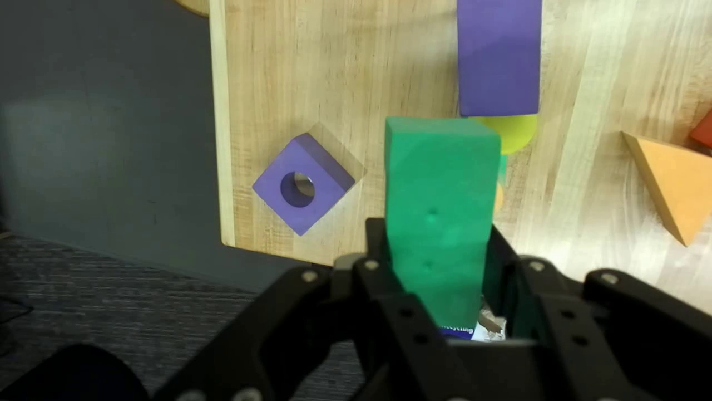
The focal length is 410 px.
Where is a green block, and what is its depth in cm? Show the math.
Pixel: (441, 151)
Endpoints: (385, 220), (491, 223)
Span in pixels = √((491 - 385)² + (223 - 220)²) = 106 px
Actual span ≈ 3.8 cm
Depth = focal length × actual span / span in pixels = 410 × 3.8 / 106 = 14.7 cm
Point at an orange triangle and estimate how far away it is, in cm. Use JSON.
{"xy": [676, 169], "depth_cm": 31.9}
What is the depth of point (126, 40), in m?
1.611
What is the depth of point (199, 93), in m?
1.586
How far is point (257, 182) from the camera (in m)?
0.428
